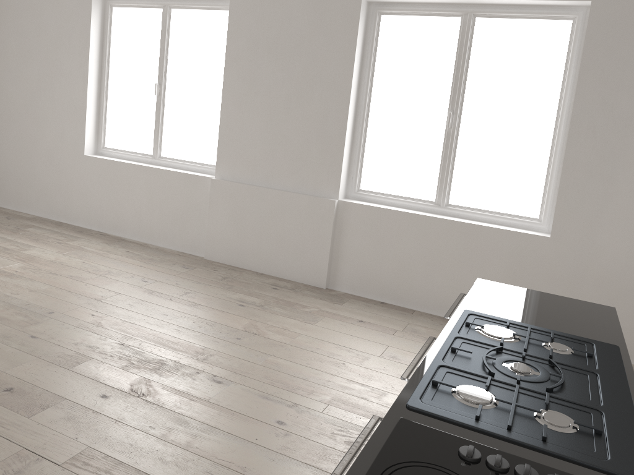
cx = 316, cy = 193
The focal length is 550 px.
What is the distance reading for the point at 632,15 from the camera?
12.7 feet

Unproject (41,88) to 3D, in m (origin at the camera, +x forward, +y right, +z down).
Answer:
(6.38, -3.22, -1.23)

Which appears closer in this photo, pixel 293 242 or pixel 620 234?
pixel 620 234

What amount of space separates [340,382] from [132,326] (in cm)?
149

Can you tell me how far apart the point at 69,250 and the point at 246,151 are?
1.98 metres

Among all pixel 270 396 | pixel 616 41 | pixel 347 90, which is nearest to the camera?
pixel 270 396

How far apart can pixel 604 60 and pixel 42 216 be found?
6093mm

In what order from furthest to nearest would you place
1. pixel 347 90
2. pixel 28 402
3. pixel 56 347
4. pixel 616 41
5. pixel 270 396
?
pixel 347 90, pixel 616 41, pixel 56 347, pixel 270 396, pixel 28 402

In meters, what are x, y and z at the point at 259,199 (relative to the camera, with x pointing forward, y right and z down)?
(5.21, -0.55, 0.05)

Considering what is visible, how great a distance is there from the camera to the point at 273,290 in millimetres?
4802

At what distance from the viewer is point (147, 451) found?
2.43 m

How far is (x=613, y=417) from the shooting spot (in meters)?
1.36

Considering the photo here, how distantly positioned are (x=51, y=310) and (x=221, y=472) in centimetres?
211

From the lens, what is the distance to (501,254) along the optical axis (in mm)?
4391

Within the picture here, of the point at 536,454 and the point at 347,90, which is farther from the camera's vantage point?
the point at 347,90

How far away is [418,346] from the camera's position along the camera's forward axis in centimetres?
393

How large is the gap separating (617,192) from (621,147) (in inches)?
12.8

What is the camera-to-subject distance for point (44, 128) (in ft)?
21.0

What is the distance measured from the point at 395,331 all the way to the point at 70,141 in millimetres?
4340

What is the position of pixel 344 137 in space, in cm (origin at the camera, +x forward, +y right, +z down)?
(487, 24, -50)

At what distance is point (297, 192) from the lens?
5.11 meters

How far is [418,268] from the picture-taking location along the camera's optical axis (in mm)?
4682

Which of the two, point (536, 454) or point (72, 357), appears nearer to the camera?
point (536, 454)
